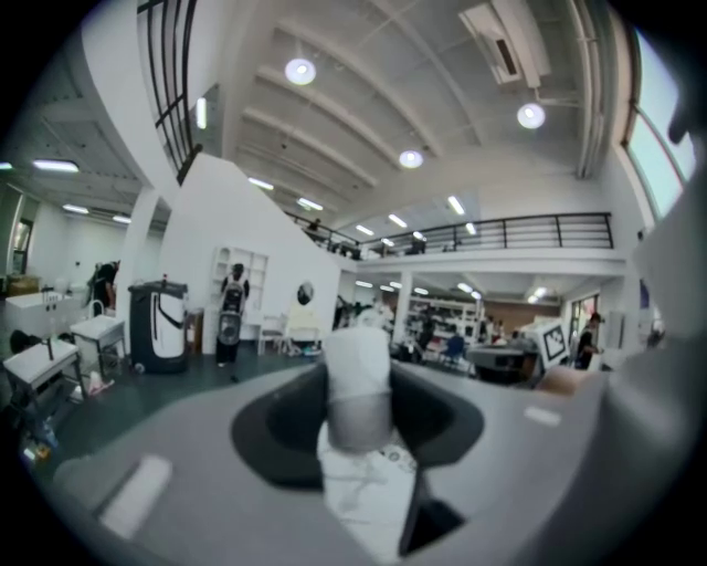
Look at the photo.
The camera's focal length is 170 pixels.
Who's closer to the camera, the spot at (328,174) or the spot at (230,200)? Tell me briefly. Answer: That's the spot at (230,200).
Who's closer to the camera, the spot at (299,323) or the spot at (446,360)? Tell me briefly. Answer: That's the spot at (299,323).
Who's closer to the camera, the spot at (420,253) or the spot at (312,208)? Tell me briefly. Answer: That's the spot at (420,253).
